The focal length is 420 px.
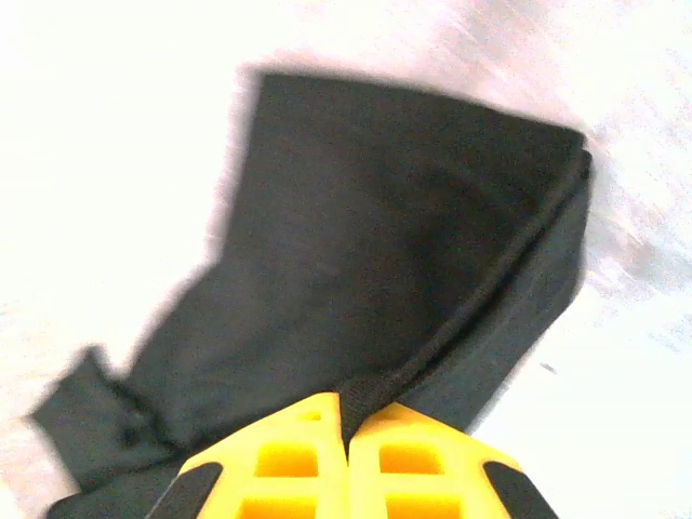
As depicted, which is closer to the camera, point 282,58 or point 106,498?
point 282,58

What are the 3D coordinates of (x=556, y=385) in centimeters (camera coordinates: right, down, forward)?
(10.3, 6.5, 21.0)

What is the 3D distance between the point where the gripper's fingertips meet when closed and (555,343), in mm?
151

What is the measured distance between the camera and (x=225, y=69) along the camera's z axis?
0.865 ft

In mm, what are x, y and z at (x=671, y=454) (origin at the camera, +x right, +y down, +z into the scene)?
(148, 91, 193)

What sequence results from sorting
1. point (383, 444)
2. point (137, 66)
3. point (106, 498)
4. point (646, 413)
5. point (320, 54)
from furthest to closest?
point (106, 498) > point (137, 66) > point (320, 54) > point (646, 413) > point (383, 444)

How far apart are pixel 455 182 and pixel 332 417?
155 mm

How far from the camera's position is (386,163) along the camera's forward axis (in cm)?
22.5

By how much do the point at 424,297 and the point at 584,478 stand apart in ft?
0.400

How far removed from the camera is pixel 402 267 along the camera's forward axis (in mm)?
230

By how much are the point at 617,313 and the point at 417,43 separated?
158 millimetres

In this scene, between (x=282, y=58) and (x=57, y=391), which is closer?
(x=282, y=58)

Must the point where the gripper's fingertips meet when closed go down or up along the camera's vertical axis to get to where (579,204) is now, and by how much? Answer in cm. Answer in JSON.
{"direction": "up", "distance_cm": 5.7}

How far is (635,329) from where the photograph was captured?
18.9 cm

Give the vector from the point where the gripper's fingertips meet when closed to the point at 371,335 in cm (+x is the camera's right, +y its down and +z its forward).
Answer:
(1.2, 1.1, 15.0)

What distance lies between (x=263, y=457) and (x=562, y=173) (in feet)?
0.565

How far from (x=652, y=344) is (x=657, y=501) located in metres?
0.079

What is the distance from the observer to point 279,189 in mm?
263

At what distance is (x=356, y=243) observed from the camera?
241mm

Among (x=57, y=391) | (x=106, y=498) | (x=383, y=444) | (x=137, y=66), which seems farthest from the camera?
(x=57, y=391)

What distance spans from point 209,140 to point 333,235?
4.44 inches

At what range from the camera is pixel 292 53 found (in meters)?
0.239

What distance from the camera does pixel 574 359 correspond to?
204mm

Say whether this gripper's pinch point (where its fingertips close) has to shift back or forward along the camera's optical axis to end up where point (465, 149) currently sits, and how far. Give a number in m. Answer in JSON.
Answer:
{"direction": "forward", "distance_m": 0.111}

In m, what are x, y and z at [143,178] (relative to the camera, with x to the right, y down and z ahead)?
(-0.159, -0.059, 0.322)

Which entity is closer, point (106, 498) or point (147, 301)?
point (147, 301)

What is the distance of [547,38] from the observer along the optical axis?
0.593 feet
